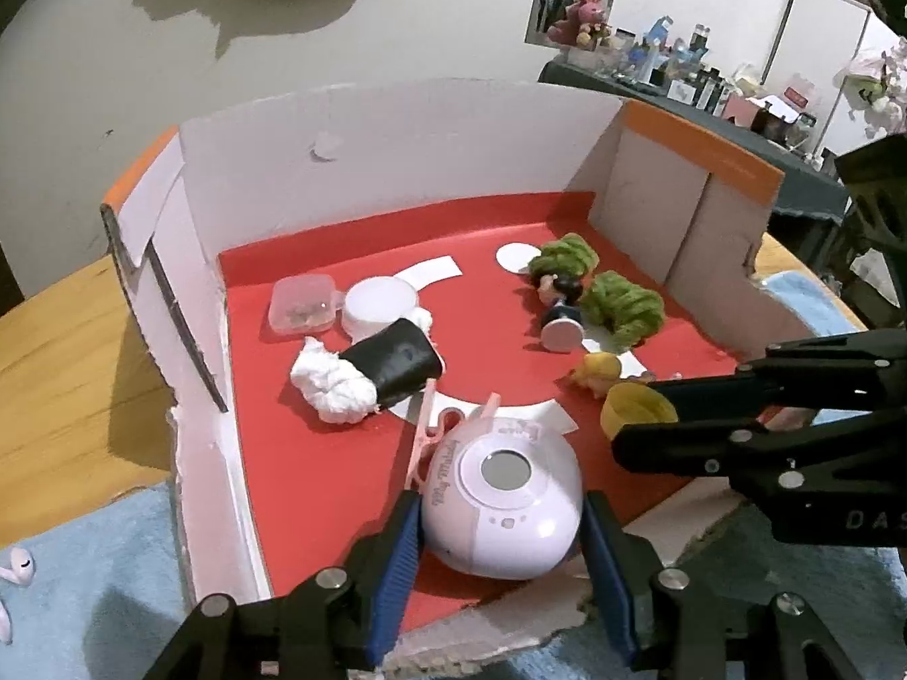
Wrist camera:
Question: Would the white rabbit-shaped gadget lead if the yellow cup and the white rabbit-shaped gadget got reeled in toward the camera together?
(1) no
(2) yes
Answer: 2

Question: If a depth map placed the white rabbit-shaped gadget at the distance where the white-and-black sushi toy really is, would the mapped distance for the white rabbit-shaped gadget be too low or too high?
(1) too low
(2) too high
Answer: 2

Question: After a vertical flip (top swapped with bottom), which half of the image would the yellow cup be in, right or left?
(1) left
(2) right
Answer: 2

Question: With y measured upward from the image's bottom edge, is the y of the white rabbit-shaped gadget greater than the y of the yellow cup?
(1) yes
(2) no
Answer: 2

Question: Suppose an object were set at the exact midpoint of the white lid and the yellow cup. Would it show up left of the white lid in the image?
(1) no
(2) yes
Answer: 1

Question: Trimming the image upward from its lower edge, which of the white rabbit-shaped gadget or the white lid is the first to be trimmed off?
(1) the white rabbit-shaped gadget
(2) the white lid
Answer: 1

